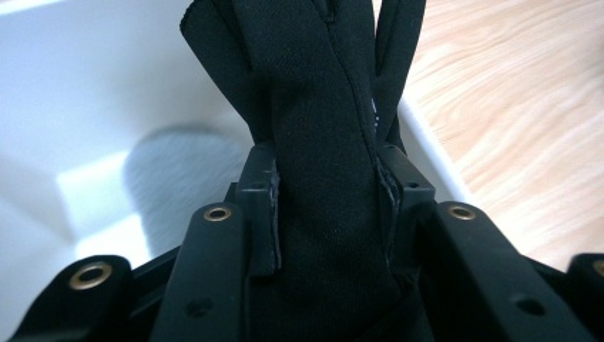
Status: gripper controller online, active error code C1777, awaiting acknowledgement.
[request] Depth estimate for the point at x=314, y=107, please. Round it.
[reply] 9 cm
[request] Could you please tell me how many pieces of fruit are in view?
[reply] None, there is no fruit.
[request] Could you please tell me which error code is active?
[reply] The active error code is C1777.
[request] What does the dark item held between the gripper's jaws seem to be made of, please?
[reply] It seems to be made of fabric.
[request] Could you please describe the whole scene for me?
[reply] A black gripper is holding a piece of dark fabric with visible seams. Behind it are a smooth white surface with a soft shadow and bright patches of light, and a light wood-grain surface to the right.
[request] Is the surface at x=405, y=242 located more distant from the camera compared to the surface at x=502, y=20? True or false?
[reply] False
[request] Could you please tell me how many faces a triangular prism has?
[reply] A triangular prism has five faces.
